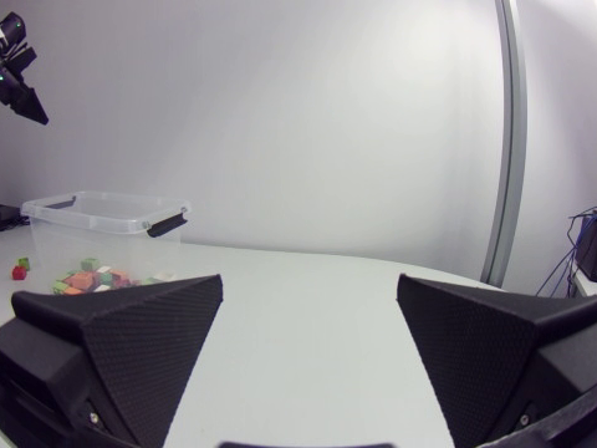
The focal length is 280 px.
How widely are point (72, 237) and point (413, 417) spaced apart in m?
0.49

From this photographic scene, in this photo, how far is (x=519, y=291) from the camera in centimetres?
90.5

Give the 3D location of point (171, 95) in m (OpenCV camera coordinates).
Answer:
(-0.383, -0.374, 0.716)

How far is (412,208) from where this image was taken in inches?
32.02

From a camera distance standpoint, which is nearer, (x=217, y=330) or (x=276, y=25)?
(x=217, y=330)

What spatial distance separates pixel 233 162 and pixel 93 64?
0.65 meters

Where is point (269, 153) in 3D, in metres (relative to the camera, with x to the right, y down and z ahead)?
(-0.082, -0.194, 0.767)

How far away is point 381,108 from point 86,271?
31.47 inches

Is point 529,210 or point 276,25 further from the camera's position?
point 529,210

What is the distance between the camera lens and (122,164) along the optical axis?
75.7 cm

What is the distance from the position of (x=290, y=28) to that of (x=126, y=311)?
861 millimetres

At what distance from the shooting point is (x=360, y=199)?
0.80 meters

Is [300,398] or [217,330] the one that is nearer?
[300,398]

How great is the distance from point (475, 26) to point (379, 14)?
0.38m

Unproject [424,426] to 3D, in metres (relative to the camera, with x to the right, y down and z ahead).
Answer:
(0.131, 0.221, 0.225)

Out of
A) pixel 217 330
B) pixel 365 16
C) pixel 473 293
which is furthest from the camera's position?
pixel 365 16

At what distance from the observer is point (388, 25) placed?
68.1 cm

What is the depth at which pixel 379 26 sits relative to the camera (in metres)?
0.68

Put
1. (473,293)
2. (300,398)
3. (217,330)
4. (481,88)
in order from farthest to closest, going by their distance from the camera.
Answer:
(481,88)
(217,330)
(300,398)
(473,293)

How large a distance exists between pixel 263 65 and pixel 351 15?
12.44 inches

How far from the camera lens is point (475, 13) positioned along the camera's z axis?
0.66 m

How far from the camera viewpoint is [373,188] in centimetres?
79.7

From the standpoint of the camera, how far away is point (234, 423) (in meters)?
0.23
